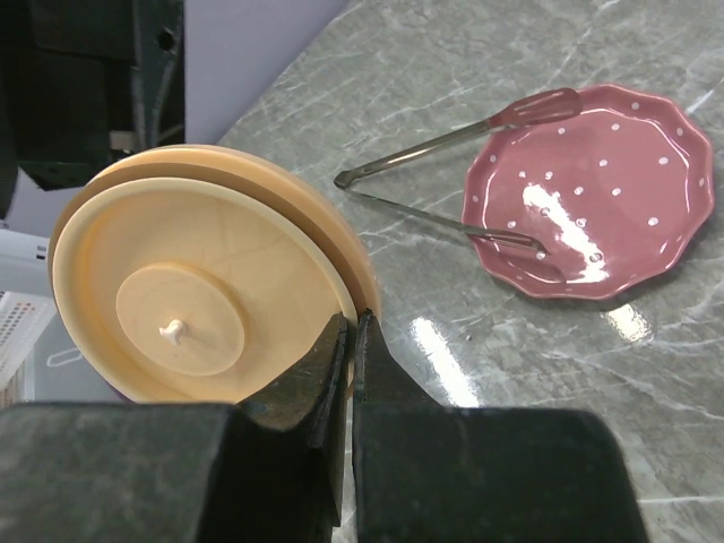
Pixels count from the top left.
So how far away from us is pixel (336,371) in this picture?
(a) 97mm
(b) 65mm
a

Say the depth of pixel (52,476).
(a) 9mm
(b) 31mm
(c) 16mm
b

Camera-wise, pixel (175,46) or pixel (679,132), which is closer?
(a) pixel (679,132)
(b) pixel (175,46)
b

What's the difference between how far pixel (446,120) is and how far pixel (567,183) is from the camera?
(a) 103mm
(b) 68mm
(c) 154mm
a

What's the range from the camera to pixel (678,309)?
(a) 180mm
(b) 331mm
b

